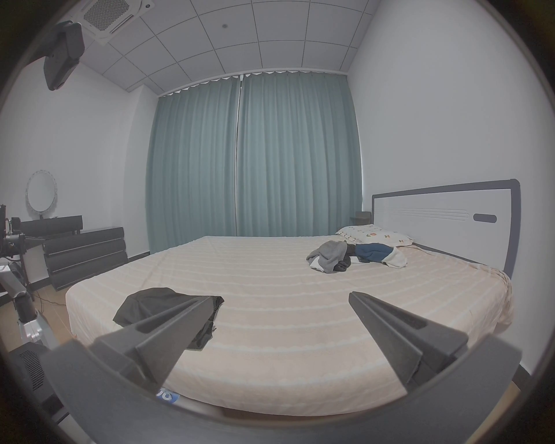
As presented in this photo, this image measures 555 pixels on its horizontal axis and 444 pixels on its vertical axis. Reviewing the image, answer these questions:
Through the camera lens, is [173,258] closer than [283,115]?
Yes

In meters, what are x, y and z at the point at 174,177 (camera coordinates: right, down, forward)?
(-1.542, -0.680, 1.929)

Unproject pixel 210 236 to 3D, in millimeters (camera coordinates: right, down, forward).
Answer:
(-789, 170, 1670)

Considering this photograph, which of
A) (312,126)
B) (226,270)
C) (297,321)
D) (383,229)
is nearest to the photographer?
(297,321)

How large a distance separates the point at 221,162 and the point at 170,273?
65.42 inches

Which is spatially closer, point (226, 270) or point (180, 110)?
point (226, 270)

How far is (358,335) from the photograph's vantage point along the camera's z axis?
0.283 metres

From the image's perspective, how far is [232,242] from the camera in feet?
4.431

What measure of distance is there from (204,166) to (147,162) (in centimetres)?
116.9

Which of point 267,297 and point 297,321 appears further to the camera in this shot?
point 267,297

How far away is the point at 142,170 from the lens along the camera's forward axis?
6.030ft

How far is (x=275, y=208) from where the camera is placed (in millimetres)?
1900

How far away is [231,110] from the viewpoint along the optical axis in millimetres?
1805

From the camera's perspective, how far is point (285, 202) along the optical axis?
6.200 feet

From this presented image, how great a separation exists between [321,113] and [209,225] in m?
2.206

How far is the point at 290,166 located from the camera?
6.067 feet

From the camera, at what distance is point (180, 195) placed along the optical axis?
1947 millimetres

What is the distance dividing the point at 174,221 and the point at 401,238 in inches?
107.01

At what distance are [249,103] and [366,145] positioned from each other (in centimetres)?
171.9

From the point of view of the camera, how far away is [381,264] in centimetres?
69.8

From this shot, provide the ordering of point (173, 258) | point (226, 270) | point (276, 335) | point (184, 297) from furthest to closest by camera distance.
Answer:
point (173, 258)
point (226, 270)
point (184, 297)
point (276, 335)

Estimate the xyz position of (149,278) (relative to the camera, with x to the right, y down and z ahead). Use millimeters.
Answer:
(-589, 260, 538)

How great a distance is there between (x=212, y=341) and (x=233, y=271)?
1.387ft
